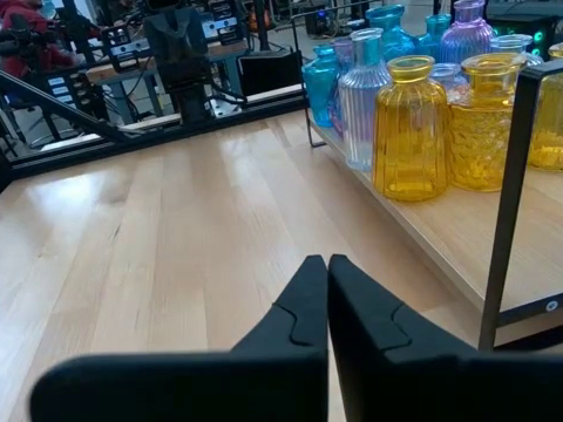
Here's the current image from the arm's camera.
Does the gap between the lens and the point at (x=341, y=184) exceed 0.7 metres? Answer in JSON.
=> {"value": false}
